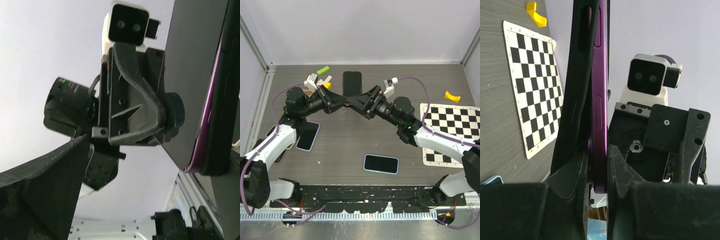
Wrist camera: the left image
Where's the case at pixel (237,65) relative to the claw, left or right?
right
